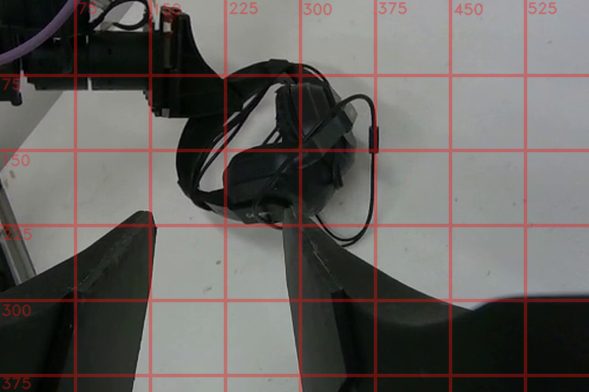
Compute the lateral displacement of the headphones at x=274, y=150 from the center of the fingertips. 3.6 centimetres to the right, approximately.
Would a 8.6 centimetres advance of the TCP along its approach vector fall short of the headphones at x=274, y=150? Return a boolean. True
